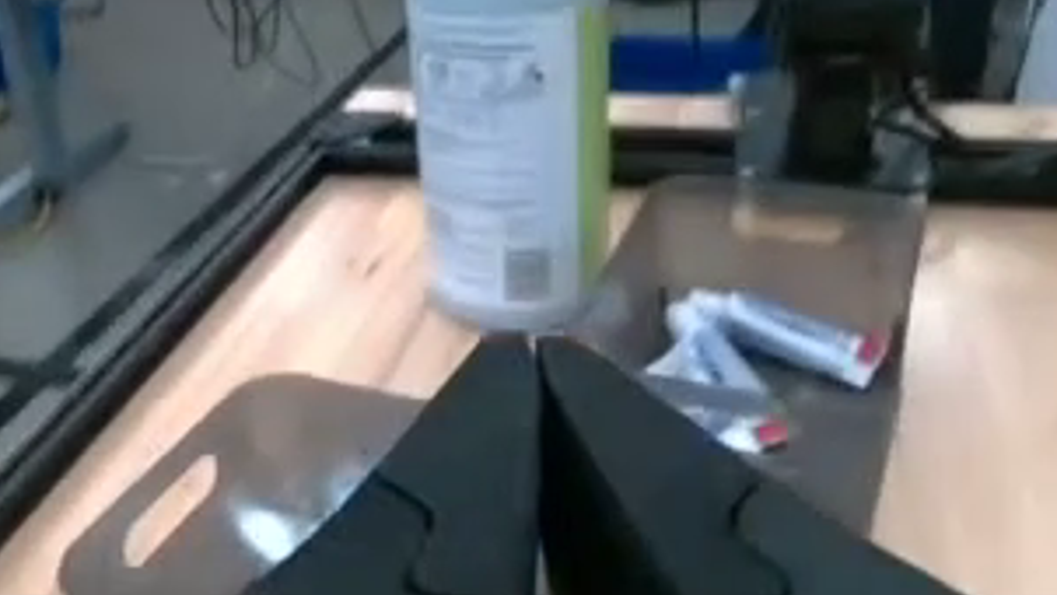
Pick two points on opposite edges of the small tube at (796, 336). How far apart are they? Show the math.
Physical span ≈ 9.9 cm
Edges: (692, 302), (881, 365)
Span in pixels = sqrt((881 - 692)^2 + (365 - 302)^2) = 199 px
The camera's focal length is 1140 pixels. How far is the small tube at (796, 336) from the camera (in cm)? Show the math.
Depth = focal length * physical span / span in pixels = 1140 * 9.9 / 199 = 56.7 cm
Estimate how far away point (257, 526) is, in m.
0.442
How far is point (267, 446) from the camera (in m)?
0.467
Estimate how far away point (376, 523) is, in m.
0.069
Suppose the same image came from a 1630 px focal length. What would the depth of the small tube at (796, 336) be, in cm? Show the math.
Depth = focal length * physical span / span in pixels = 1630 * 9.9 / 199 = 81.1 cm
